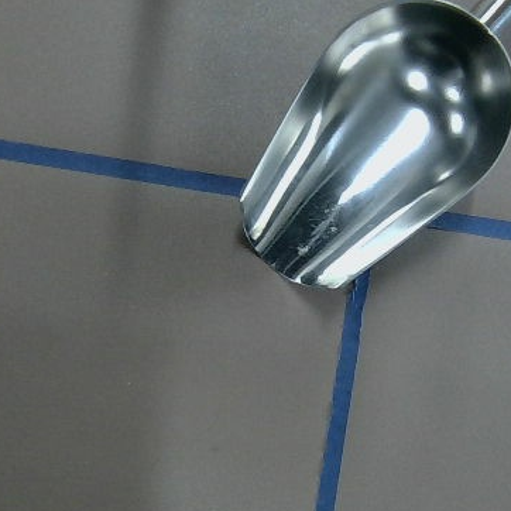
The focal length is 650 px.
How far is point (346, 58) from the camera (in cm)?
31.4
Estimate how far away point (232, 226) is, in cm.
34.3
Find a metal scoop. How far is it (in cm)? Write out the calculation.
Location: (388, 137)
Endpoints: (315, 67), (487, 170)
Size in pixels = √((487 − 315)² + (170 − 67)²) = 200 px
Physical size ≈ 9.6 cm
Distance from the camera = focal length × physical size / size in pixels = 650 × 9.6 / 200 = 31.2 cm
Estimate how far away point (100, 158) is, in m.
0.341
